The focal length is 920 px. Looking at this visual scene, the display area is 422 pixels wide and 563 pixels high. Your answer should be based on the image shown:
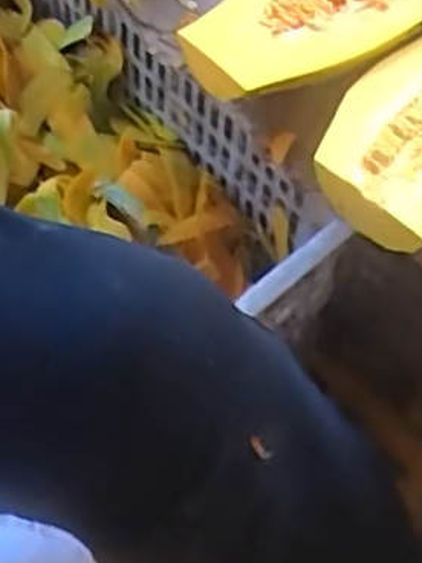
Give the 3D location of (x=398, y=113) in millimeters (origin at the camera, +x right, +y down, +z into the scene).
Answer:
(122, -109, 592)

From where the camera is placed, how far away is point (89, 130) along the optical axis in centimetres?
78.4

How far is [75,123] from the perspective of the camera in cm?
78.7

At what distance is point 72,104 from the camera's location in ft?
2.60

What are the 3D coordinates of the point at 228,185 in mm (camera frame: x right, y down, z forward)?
(15, -81, 774)

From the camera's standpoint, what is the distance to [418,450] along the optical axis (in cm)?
83.9

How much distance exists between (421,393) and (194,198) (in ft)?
0.98

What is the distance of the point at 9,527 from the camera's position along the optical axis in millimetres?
393

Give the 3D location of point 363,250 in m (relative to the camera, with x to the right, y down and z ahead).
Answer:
(0.134, -0.028, 0.814)

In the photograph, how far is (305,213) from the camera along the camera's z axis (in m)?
0.70

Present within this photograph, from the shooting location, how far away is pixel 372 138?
57.5 cm

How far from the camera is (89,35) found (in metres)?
0.78

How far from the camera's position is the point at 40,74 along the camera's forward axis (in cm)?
79.4
